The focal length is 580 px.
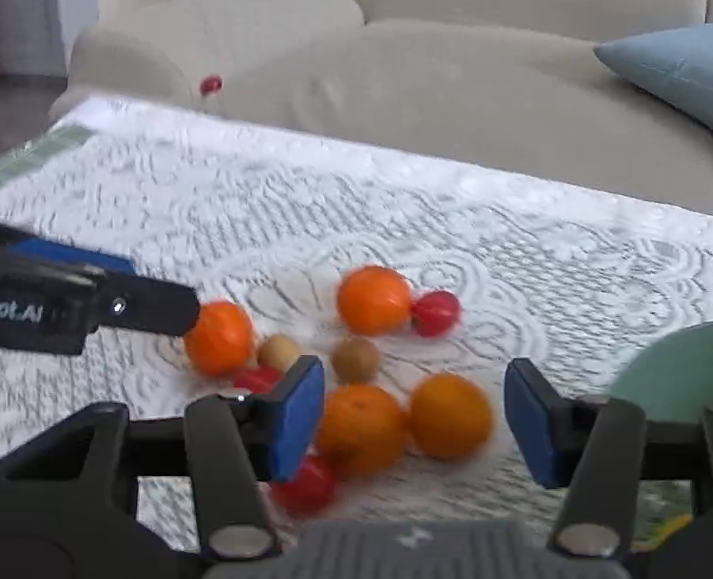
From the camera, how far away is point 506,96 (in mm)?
720

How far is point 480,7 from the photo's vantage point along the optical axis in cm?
114.7

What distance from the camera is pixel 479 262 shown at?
0.441m

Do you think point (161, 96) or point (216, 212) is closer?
point (216, 212)

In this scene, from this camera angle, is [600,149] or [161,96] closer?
[600,149]

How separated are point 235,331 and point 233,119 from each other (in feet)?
1.561

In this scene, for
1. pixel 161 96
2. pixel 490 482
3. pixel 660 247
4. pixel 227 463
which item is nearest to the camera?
pixel 227 463

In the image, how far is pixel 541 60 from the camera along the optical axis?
82.9 centimetres

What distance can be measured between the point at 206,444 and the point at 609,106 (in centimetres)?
74.0

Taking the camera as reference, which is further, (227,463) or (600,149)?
(600,149)

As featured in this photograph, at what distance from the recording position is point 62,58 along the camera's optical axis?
7.040 ft

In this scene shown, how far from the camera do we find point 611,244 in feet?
1.483

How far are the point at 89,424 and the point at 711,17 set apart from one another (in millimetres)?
1278

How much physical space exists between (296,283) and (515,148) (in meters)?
0.325

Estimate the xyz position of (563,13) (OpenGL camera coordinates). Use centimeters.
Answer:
(42.0, 56.5, -107.4)

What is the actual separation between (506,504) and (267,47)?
36.52 inches

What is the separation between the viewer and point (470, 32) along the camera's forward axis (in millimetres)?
1005

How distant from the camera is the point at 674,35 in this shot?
67.1cm

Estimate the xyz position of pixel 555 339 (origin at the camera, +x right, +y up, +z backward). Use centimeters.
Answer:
(12.7, -3.4, -36.7)

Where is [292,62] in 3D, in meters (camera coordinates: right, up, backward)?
(-0.107, 0.358, -0.895)

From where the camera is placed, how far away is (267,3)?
42.17 inches

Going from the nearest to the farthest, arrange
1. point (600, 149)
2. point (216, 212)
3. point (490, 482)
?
point (490, 482) → point (216, 212) → point (600, 149)

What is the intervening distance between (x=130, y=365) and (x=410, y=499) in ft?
0.639
